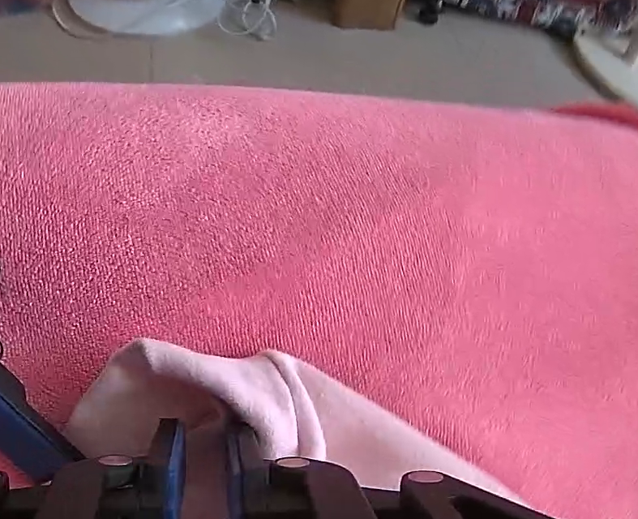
How much more distant than pixel column 387, row 163 is pixel column 580, row 0 (inches)?
36 inches
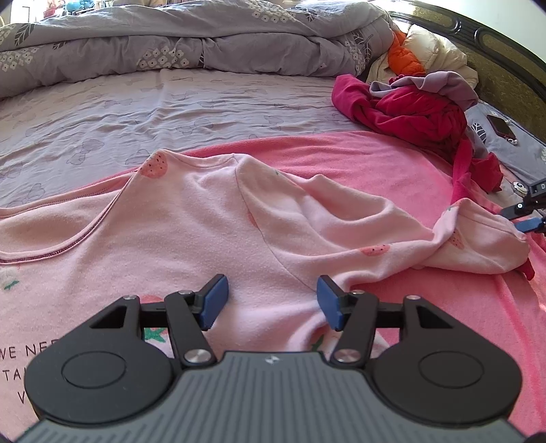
How much more distant than pixel column 222, row 224 is pixel column 465, row 184 (inches)?
6 inches
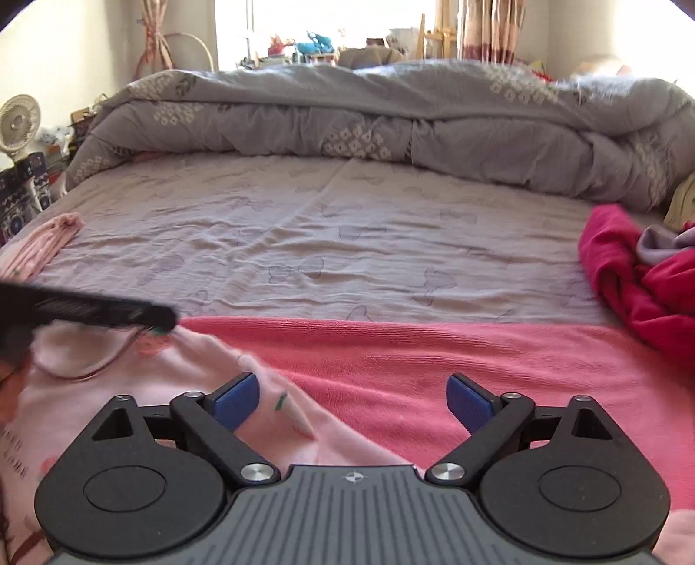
How much more distant than pixel column 564, row 459 is pixel column 228, row 187 (inches)?
17 inches
